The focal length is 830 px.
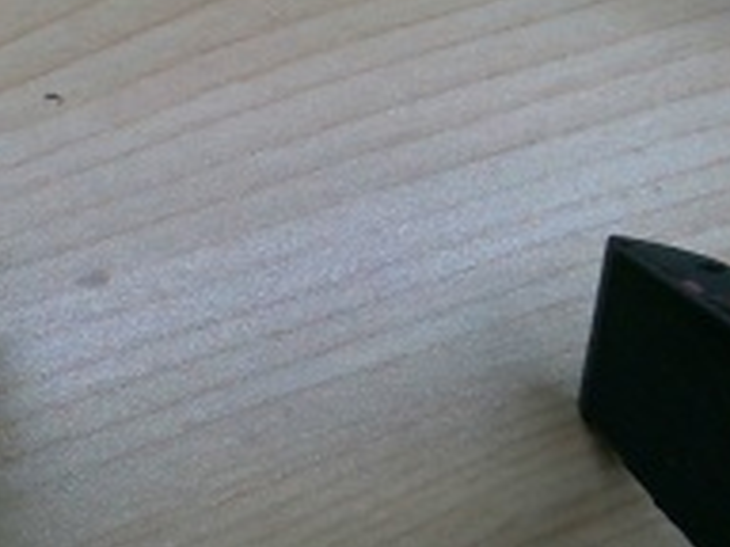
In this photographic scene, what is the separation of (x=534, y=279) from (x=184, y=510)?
0.193 feet

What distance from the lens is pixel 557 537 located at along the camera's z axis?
0.363ft

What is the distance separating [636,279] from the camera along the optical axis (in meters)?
0.091

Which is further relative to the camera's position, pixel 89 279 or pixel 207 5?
pixel 207 5

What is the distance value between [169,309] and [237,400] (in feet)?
0.051

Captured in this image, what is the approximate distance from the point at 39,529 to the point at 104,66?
0.071 metres

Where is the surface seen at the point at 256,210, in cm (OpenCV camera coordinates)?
(-1.6, -0.9, 12.0)

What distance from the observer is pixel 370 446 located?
4.33 inches

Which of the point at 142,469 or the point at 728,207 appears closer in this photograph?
the point at 142,469

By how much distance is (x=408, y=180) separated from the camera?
0.128 metres

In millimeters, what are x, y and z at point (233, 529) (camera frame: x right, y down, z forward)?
(-16, 32, 102)

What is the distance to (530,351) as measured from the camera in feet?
0.395

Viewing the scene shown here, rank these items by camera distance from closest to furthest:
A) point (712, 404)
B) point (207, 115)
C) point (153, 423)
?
1. point (712, 404)
2. point (153, 423)
3. point (207, 115)

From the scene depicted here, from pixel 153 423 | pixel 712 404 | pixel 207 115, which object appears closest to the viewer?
pixel 712 404

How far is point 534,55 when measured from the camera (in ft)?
0.467

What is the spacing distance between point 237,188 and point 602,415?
0.057 meters

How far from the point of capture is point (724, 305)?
0.083 metres

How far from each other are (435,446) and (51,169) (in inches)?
2.62

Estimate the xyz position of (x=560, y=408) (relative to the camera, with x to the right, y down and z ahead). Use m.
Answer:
(0.025, 0.018, 0.118)

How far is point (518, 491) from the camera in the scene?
0.112 meters

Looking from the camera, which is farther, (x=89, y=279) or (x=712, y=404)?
(x=89, y=279)

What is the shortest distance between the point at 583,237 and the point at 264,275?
47 mm

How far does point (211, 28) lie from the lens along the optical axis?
0.433 ft
